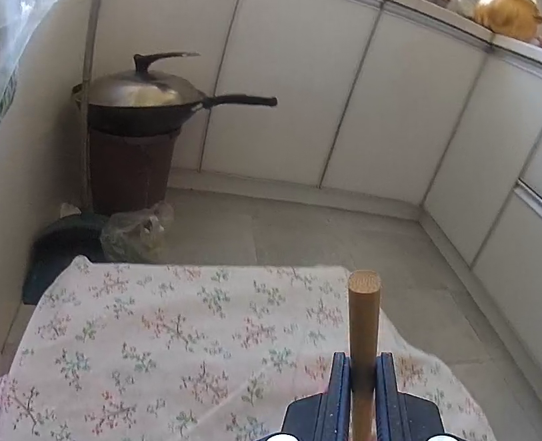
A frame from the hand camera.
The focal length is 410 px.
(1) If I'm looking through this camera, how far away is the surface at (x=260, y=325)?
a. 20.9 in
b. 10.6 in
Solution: a. 20.9 in
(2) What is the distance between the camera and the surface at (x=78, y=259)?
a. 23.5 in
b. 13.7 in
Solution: a. 23.5 in
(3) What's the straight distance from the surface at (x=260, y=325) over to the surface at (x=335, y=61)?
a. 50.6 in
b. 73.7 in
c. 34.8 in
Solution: c. 34.8 in
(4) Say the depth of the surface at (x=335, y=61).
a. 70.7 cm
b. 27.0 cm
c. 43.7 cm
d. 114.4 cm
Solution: d. 114.4 cm
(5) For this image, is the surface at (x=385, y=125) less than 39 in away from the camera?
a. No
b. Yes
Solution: a. No
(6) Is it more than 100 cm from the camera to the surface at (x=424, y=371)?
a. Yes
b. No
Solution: b. No
